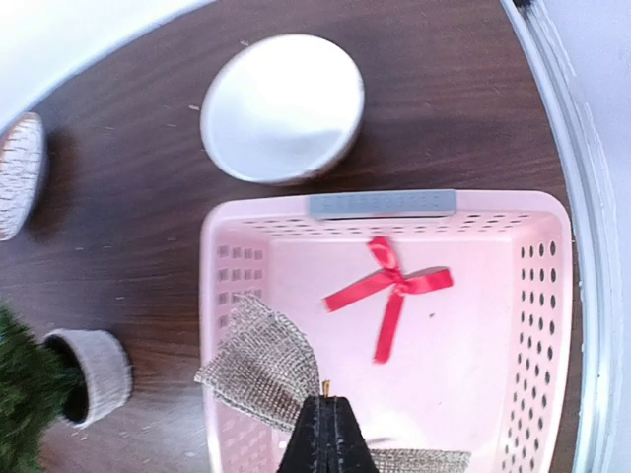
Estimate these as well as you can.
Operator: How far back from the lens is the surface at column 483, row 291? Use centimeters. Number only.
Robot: 22
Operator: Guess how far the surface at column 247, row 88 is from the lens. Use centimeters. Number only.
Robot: 24
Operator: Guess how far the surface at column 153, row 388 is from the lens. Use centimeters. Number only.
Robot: 29
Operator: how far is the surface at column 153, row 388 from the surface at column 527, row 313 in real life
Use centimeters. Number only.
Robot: 34
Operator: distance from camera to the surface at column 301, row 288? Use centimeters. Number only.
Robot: 26
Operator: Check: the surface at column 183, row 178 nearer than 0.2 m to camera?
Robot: no
